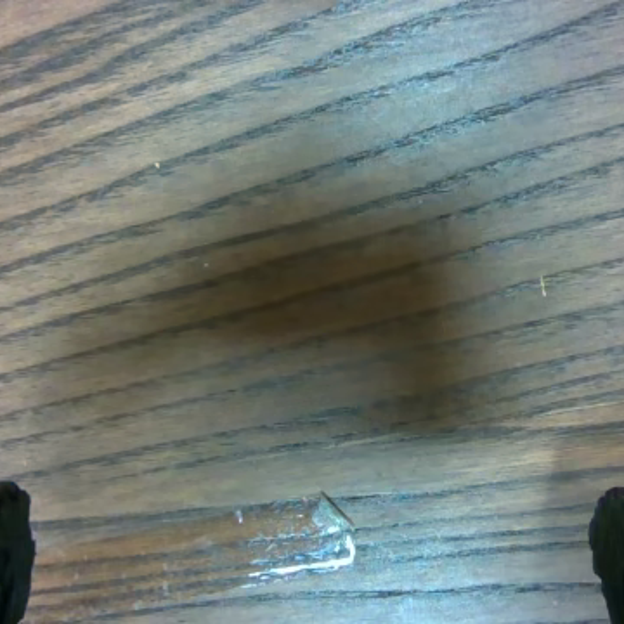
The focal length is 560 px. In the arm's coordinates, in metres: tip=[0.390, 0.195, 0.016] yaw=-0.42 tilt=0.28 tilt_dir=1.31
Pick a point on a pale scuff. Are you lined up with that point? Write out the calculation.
Pale scuff: pixel (297, 541)
Going straight down, the gripper lands at: (328, 459)
Gap right in the image: about -0.007 m
Gap up in the image: about -0.019 m
Image right, in the arm's axes = (cos(yaw), sin(yaw)) = (cos(-0.42), sin(-0.42)) = (0.913, -0.408)
Image up, in the arm's axes = (-sin(yaw), cos(yaw)) = (0.408, 0.913)
Move = gap right * image right + gap up * image up = -0.007 * (0.913, -0.408) + (-0.019) * (0.408, 0.913) = (-0.014, -0.014) m
Goal = tip + move = (0.390, 0.195) + (-0.014, -0.014) = (0.376, 0.181) m
Length of the move = sqrt((-0.014)^2 + (-0.014)^2) = 0.01980 m
Lined up (within 0.02 m)? 0.01980 < 0.02, so yes
